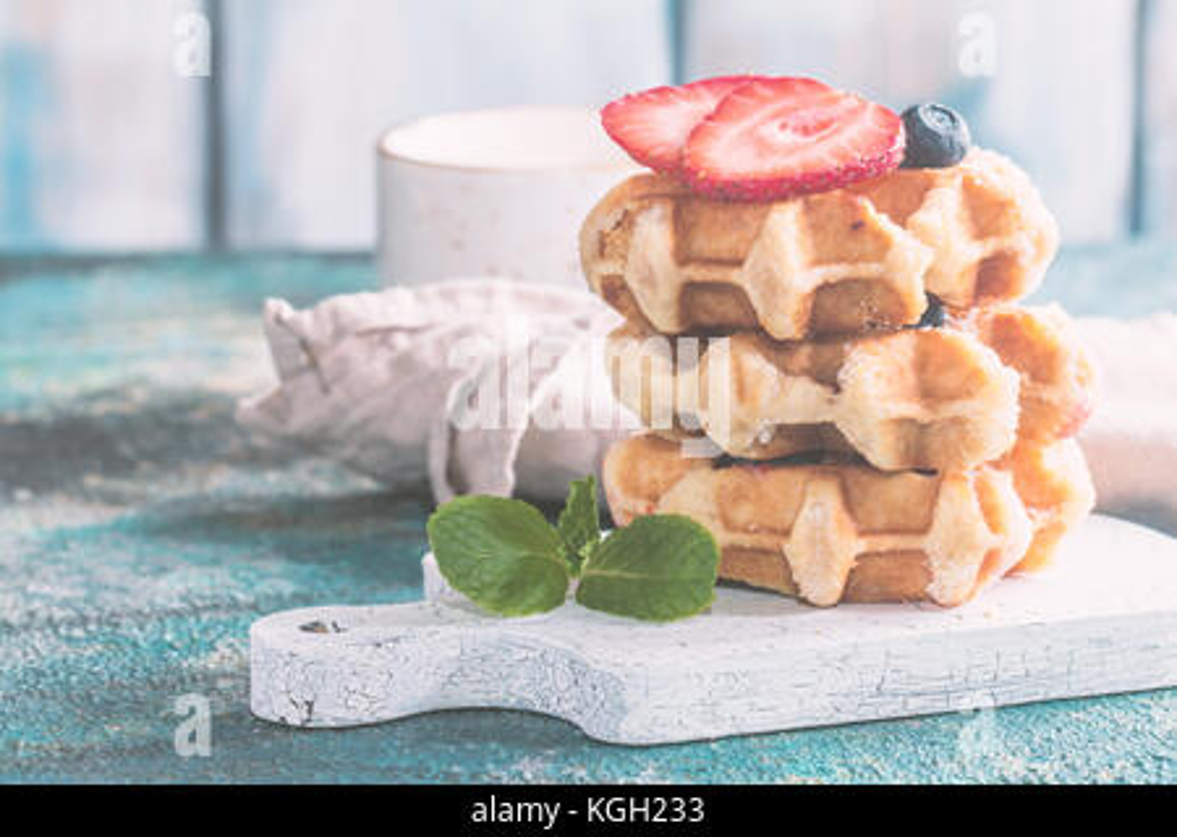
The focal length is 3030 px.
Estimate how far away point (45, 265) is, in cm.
98.0
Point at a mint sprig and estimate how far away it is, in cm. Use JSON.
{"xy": [571, 550], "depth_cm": 60.9}
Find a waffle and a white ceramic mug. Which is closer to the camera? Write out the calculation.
Waffle: at (859, 519), depth ~ 59.9 cm
White ceramic mug: at (493, 194), depth ~ 78.8 cm
Compare the depths: 59.9 < 78.8
Closer: waffle
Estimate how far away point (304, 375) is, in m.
0.749
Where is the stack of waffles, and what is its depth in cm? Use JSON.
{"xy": [848, 380], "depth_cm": 58.6}
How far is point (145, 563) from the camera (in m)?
0.679
